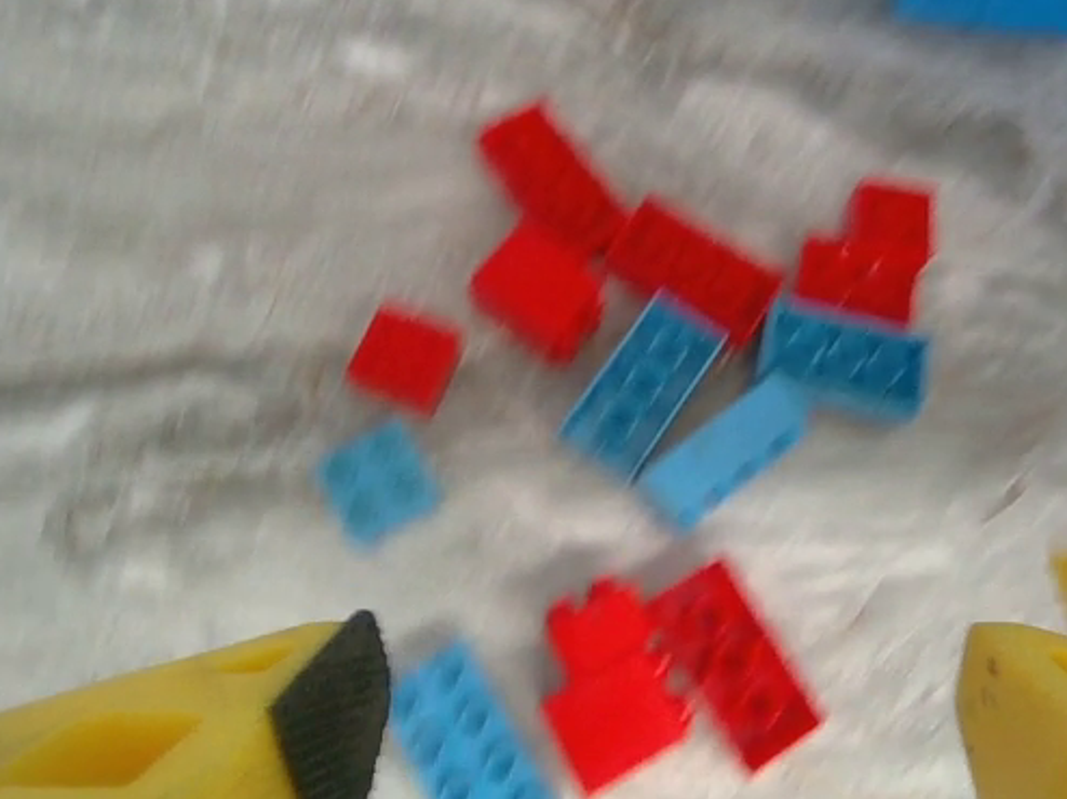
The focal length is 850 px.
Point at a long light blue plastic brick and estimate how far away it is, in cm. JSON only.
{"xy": [493, 797], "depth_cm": 25.9}
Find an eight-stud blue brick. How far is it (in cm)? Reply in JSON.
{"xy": [856, 366], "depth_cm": 32.4}
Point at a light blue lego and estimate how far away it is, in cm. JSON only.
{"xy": [761, 426], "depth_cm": 29.9}
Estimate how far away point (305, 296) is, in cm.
32.6
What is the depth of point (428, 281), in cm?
33.5
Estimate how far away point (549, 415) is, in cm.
32.3
